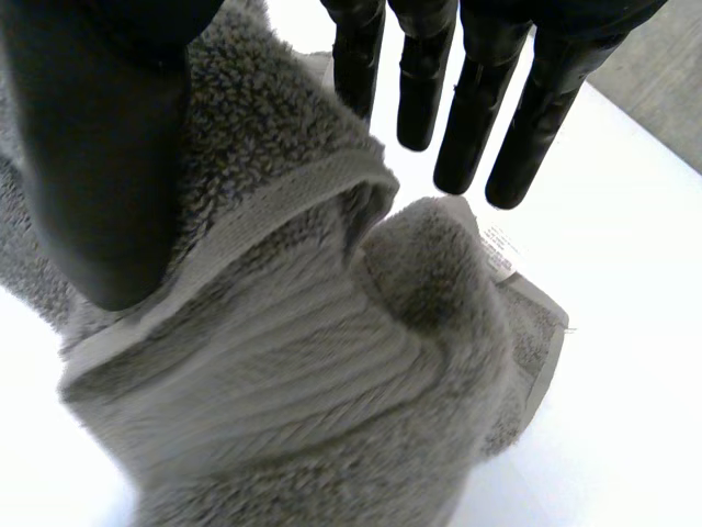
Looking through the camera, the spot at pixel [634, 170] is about 490 mm away.
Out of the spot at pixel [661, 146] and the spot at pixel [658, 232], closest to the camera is the spot at pixel [658, 232].
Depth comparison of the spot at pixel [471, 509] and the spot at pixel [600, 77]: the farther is the spot at pixel [600, 77].
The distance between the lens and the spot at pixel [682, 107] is 556 mm.
